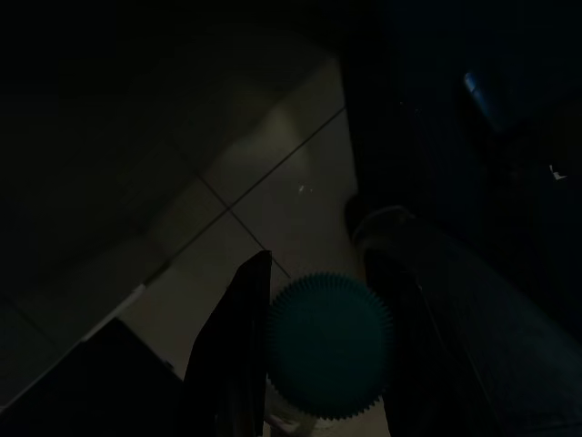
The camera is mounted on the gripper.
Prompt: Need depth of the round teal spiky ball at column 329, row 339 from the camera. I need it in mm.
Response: around 77 mm

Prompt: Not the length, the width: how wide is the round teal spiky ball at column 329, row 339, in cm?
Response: around 2.6 cm

